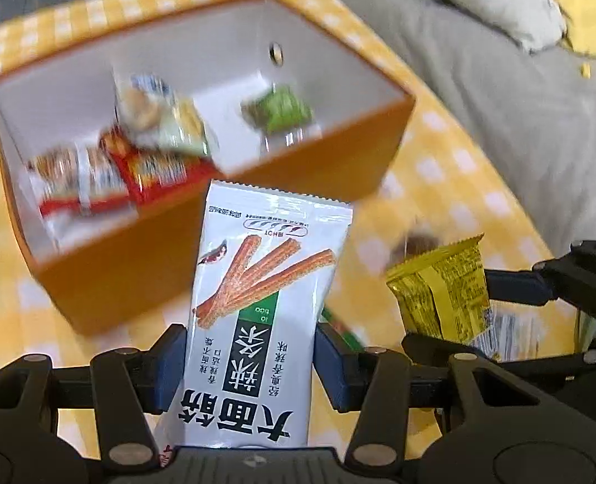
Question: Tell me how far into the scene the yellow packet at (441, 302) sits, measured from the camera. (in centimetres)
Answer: About 21.7 cm

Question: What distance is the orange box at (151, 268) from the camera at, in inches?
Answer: About 9.9 in

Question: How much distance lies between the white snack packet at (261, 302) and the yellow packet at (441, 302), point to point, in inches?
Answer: About 4.4 in

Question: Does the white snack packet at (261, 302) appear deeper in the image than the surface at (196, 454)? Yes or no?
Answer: Yes

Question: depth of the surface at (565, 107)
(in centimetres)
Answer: About 56.2 cm

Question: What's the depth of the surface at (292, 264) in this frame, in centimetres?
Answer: About 15.8 cm

